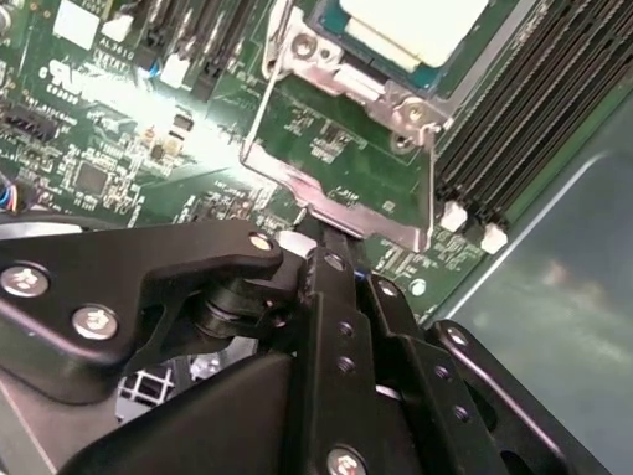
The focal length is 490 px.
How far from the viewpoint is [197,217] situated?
0.205 meters

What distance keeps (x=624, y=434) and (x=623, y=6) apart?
186 mm

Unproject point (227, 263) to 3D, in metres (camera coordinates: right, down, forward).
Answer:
(-0.019, 0.006, 0.103)

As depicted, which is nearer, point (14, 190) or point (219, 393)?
point (219, 393)

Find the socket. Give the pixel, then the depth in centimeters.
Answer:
[299, 45], 17.0 centimeters

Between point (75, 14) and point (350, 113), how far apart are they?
0.336ft

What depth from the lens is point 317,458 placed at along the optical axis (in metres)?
0.060

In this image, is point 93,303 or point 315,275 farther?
point 315,275

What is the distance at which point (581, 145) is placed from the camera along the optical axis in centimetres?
19.9

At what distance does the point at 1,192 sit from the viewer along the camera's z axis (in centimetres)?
17.9

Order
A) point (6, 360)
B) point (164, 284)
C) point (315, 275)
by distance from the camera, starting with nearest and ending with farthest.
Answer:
1. point (6, 360)
2. point (164, 284)
3. point (315, 275)

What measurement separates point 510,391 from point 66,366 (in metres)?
0.089

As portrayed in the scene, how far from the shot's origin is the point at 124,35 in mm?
152

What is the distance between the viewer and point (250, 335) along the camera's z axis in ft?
0.372

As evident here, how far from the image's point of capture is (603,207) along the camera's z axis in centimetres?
17.9

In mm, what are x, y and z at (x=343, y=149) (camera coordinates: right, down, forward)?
(10, -34, 195)

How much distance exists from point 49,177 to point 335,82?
121mm

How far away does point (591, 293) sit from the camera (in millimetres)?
167
